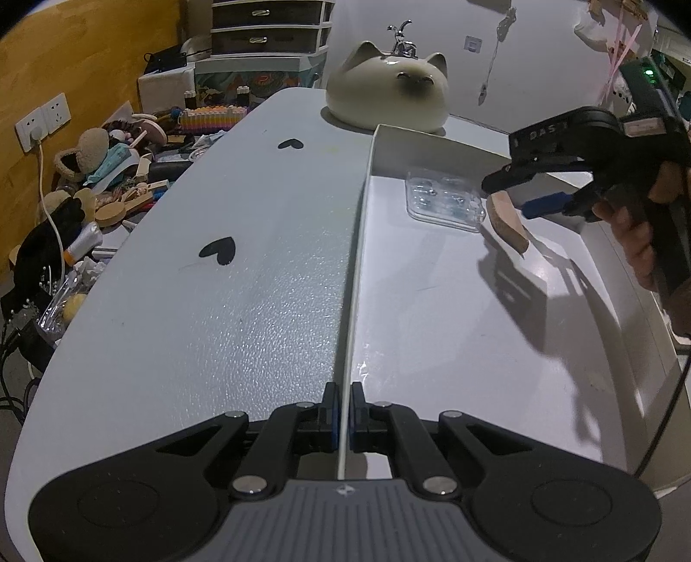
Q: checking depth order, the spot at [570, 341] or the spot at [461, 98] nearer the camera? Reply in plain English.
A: Depth-wise, of the spot at [570, 341] and the spot at [461, 98], the nearer is the spot at [570, 341].
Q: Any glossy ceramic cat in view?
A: yes
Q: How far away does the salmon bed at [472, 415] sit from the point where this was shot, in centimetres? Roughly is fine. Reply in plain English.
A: I don't see any salmon bed in this image.
